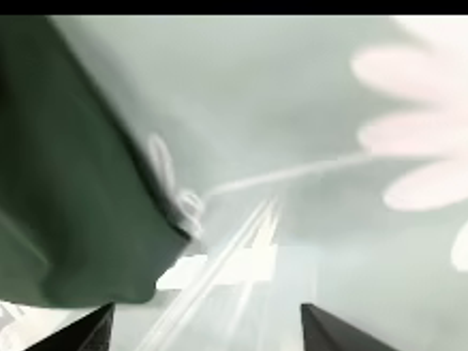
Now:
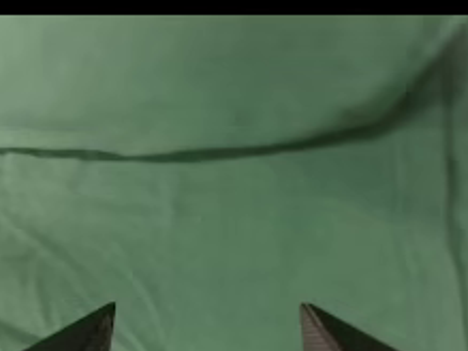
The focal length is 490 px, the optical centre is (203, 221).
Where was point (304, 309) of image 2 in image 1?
on the gripper
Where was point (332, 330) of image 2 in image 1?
on the gripper
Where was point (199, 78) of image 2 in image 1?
out of view
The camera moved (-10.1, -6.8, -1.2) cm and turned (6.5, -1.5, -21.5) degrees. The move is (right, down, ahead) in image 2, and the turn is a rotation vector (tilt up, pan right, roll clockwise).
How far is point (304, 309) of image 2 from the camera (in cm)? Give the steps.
In image 1: it moves with the camera, so can't triangulate
Depth ≈ 19.1 cm
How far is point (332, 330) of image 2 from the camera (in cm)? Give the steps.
In image 1: it moves with the camera, so can't triangulate
Depth ≈ 16.5 cm
